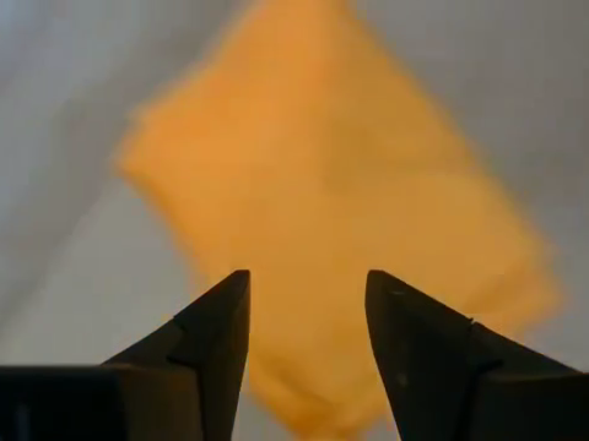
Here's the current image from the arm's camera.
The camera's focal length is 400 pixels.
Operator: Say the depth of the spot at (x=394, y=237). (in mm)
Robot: 205 millimeters
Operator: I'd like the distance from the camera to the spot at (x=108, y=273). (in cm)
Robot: 22.1 centimeters
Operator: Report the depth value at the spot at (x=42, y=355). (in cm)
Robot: 22.2 centimeters
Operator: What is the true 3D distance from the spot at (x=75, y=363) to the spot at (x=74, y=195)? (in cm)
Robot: 9.7 centimeters
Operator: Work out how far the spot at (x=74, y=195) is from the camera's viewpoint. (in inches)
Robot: 8.9 inches
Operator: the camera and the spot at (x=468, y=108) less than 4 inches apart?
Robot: No
